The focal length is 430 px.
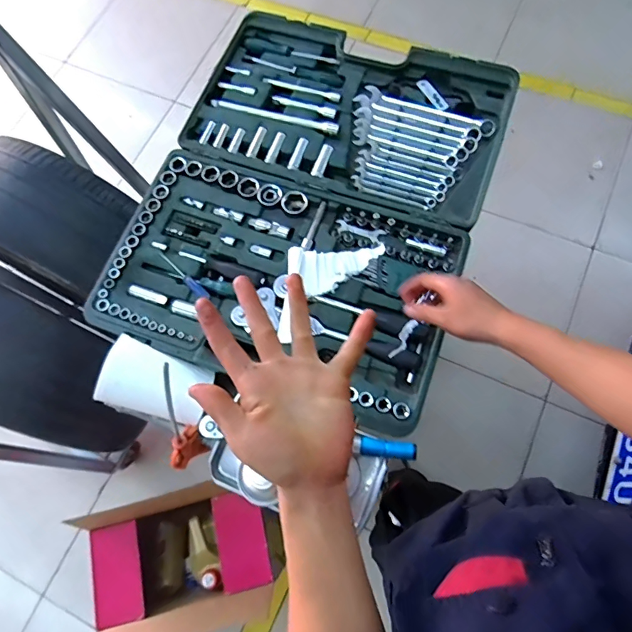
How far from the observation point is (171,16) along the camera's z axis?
6.797ft

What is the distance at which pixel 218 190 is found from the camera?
29.15 inches

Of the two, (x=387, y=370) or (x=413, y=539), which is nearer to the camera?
(x=413, y=539)

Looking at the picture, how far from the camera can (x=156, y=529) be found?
4.352 feet

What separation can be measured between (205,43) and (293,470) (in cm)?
226.5

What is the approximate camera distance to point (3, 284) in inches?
35.02

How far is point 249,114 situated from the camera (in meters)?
0.78

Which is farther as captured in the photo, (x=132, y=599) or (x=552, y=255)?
(x=552, y=255)

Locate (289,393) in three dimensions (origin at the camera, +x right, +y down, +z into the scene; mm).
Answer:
(-21, 61, 339)

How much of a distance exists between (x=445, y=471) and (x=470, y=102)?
4.578ft

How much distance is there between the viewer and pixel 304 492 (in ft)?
1.07

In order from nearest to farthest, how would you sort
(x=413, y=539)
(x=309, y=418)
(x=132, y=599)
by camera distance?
(x=309, y=418)
(x=413, y=539)
(x=132, y=599)

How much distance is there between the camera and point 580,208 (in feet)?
5.78

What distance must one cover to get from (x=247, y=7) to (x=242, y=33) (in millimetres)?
1310

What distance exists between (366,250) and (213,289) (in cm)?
24.8

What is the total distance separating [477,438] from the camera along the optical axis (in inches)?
69.25

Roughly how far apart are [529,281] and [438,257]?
3.567 ft

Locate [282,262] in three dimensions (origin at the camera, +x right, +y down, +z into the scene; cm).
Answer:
(-5.3, -8.4, 69.3)

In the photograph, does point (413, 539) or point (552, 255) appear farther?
point (552, 255)

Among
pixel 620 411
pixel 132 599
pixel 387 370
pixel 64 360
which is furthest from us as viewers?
pixel 132 599

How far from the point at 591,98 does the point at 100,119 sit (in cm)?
196.5

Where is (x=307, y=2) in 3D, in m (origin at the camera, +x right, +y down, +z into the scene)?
(-0.040, -1.542, 2.159)

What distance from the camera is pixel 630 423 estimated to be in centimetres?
40.6
